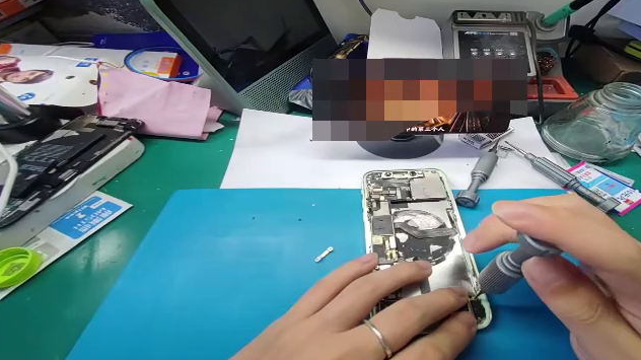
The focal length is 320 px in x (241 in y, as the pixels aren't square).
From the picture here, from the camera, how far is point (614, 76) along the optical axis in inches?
11.72

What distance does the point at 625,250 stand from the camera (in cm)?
9.8

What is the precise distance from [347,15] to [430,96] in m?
0.236

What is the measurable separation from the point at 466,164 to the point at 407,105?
9.0 centimetres

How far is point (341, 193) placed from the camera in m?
0.270

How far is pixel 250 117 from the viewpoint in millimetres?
312

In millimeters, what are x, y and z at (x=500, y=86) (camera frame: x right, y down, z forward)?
(159, -108, 247)

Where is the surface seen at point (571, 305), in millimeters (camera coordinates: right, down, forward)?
(99, 65, 121)

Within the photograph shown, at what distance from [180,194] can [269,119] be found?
0.368 ft

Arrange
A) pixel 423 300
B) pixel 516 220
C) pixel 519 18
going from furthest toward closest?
pixel 519 18
pixel 423 300
pixel 516 220

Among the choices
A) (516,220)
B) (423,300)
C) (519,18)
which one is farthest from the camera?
(519,18)

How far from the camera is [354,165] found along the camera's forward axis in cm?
28.9

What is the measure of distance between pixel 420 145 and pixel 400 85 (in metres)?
0.079

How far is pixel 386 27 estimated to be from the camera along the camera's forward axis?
31.2 centimetres

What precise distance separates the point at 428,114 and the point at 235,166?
0.591 feet

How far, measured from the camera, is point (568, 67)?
388 millimetres

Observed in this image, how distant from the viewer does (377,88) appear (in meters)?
0.265

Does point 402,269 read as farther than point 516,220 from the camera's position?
Yes

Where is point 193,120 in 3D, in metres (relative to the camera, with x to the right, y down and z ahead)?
(-0.117, -0.076, 0.321)

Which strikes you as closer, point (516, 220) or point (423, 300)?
point (516, 220)

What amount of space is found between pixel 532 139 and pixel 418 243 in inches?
7.34

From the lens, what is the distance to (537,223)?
106 millimetres
